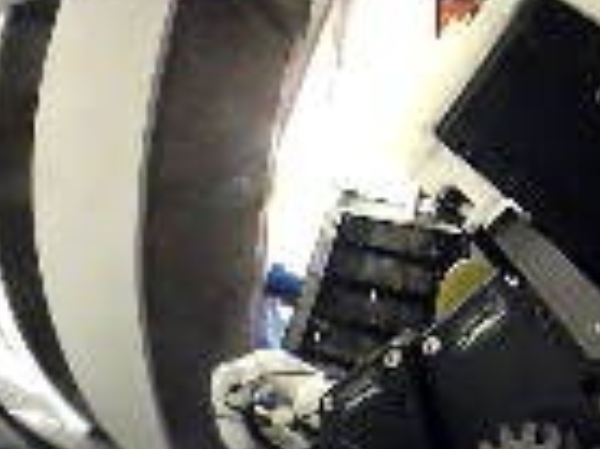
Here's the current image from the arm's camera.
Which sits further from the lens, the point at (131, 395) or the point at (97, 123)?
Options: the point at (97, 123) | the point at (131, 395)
the point at (131, 395)
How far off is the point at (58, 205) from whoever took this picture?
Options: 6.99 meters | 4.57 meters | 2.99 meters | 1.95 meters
1.95 meters
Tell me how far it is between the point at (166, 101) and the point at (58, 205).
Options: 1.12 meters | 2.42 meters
1.12 meters
